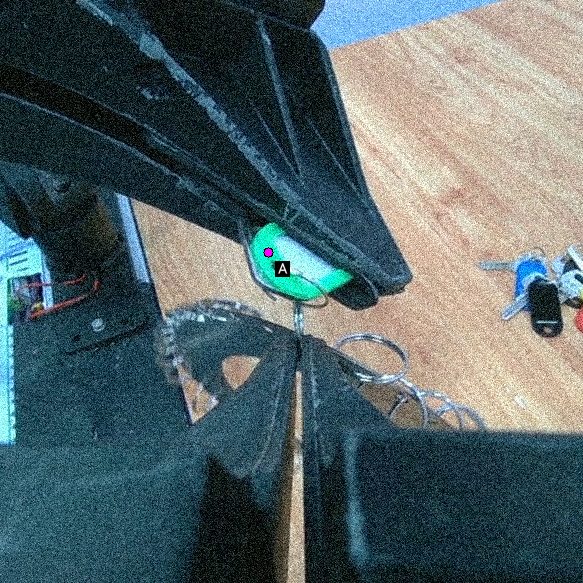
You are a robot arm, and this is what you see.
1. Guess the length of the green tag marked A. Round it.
Roughly 1 in at its longest.
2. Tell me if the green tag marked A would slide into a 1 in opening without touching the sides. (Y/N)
Y.
